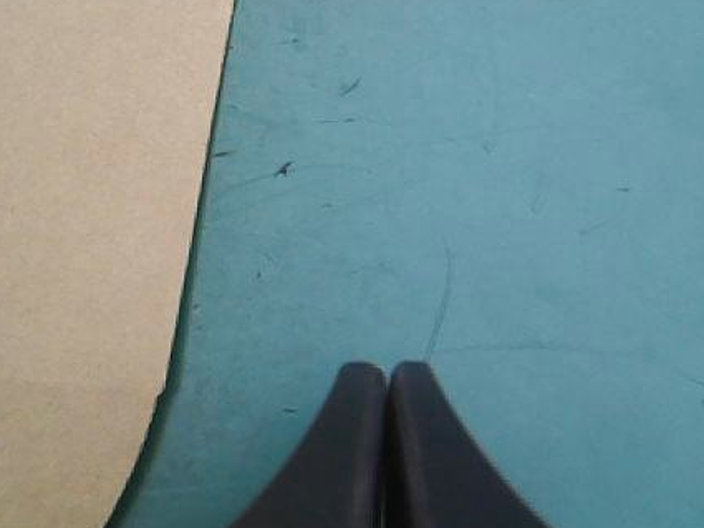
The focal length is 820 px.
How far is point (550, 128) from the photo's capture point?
24.4 centimetres

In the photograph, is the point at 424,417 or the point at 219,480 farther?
the point at 219,480

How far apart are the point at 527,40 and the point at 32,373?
0.565 feet

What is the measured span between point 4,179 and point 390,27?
121 millimetres

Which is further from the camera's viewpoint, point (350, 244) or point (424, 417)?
point (350, 244)

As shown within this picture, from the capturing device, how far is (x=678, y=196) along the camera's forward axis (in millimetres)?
241

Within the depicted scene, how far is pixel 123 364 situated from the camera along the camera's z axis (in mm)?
224

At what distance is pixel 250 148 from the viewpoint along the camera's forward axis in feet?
0.79

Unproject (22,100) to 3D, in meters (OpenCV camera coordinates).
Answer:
(-0.095, -0.047, 0.238)

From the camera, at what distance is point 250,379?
22.7cm

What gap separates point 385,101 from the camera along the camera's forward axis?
244mm

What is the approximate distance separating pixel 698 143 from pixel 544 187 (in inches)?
1.97

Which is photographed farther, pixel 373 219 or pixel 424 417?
pixel 373 219

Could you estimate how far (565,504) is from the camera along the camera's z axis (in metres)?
0.22

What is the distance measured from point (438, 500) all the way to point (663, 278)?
0.17 meters

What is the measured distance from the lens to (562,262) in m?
0.24

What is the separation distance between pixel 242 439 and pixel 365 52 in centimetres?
11.9

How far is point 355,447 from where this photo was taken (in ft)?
0.31

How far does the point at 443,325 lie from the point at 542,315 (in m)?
0.03

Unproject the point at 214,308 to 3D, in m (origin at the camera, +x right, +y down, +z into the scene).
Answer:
(-0.038, 0.012, 0.230)

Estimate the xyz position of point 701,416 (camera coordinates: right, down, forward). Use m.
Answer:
(0.097, 0.042, 0.229)
